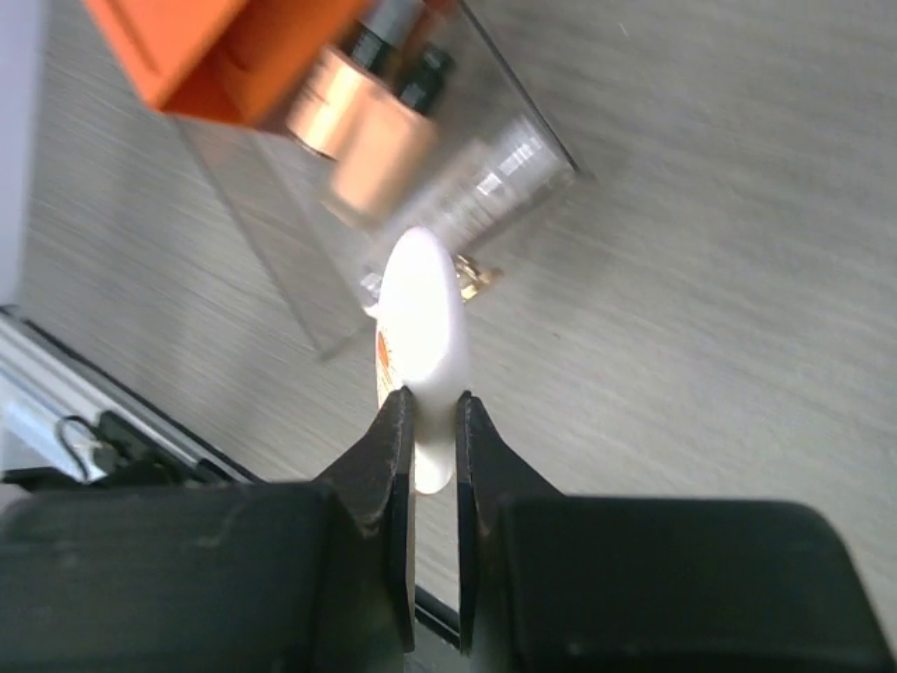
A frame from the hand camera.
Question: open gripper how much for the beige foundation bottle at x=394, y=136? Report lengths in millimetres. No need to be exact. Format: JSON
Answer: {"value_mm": 40}

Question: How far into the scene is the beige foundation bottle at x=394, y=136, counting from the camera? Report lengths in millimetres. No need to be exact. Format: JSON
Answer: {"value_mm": 285}

